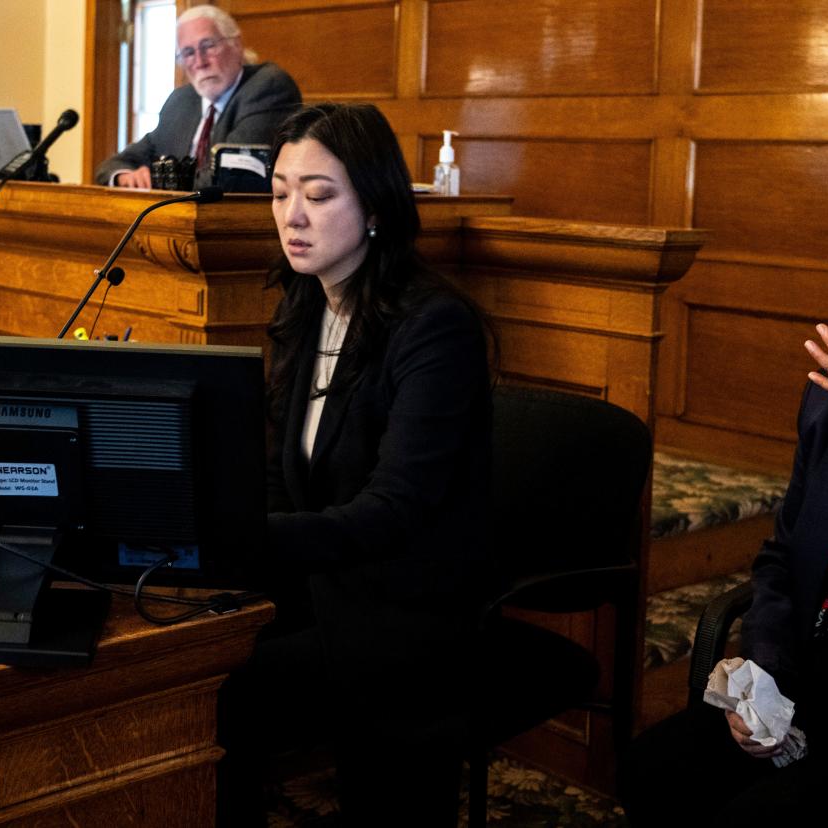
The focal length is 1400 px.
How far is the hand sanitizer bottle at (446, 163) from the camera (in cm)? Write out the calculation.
Opposite edges: (446, 129), (446, 196)
Physical span: about 17.7 cm
Span in pixels = 196 - 129 = 67 px
Distance from the camera = focal length * physical span / span in pixels = 1400 * 17.7 / 67 = 369.9 cm
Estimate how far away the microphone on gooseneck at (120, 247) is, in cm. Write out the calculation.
Opposite edges: (56, 335), (220, 190)
Physical span: about 31.3 cm
Span in pixels = sqrt((220 - 56)^2 + (335 - 190)^2) = 219 px
Distance from the camera = focal length * physical span / span in pixels = 1400 * 31.3 / 219 = 200.1 cm
